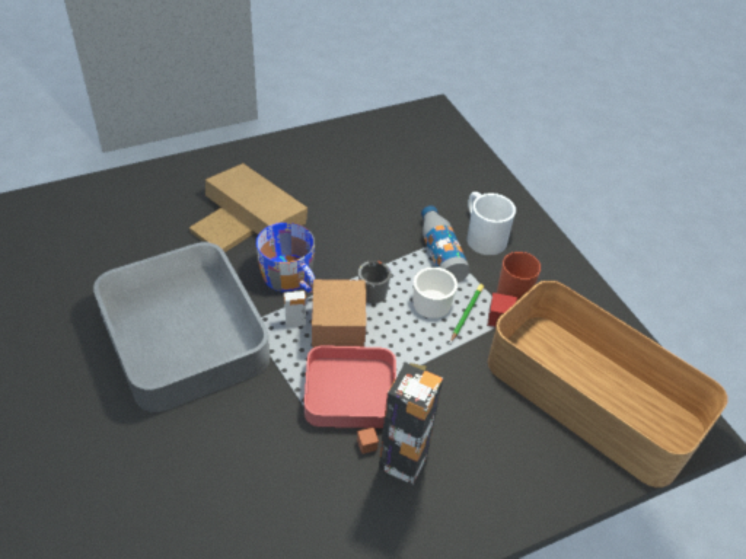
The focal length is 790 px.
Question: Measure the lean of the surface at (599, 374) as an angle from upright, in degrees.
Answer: 90

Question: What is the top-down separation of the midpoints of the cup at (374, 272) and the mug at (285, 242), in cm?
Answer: 16

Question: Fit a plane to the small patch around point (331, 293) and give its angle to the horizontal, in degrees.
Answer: 0

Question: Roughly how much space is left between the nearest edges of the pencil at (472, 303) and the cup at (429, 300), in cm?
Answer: 2

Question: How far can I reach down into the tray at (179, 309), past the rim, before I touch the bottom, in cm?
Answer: 5

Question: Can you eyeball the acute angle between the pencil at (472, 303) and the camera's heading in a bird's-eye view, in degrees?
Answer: 23

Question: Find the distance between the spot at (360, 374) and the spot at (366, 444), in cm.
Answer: 14

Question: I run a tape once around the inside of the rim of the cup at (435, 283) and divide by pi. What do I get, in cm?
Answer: 7

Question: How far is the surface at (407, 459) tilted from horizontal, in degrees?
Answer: 90

